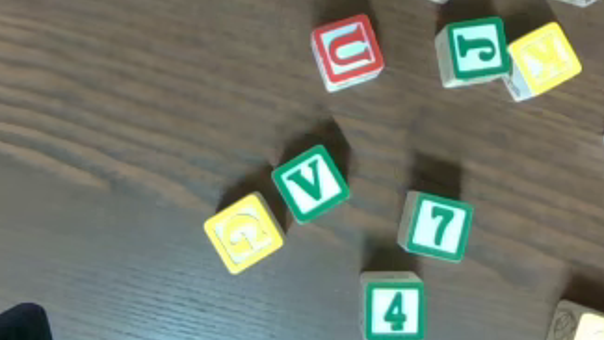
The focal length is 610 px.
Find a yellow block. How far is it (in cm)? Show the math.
Pixel: (547, 64)
Endpoints: (530, 34), (558, 85)
Size in the image = √((558 - 530)² + (85 - 34)²) = 58 px
True size ≈ 3.0 cm
Distance from the camera = focal length · true size / size in the image = 610 · 3.0 / 58 = 31.6 cm
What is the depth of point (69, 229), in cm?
32.5
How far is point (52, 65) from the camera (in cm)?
33.1
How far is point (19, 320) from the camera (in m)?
0.089
